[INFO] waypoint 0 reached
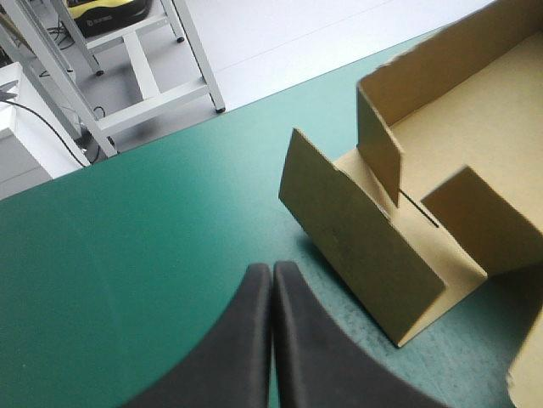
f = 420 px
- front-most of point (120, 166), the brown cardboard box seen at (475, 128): brown cardboard box seen at (475, 128)
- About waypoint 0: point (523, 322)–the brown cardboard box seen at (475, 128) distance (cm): 19.4
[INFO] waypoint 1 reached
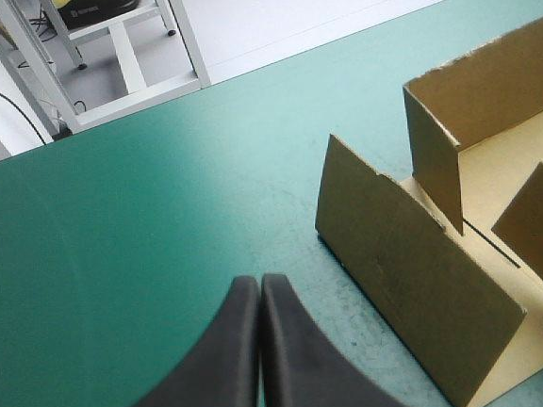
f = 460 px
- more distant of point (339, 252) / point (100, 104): point (100, 104)
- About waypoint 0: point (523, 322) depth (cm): 33.3
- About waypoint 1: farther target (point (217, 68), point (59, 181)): point (217, 68)
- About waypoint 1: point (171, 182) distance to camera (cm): 49.7
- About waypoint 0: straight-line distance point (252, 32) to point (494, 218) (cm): 234.9
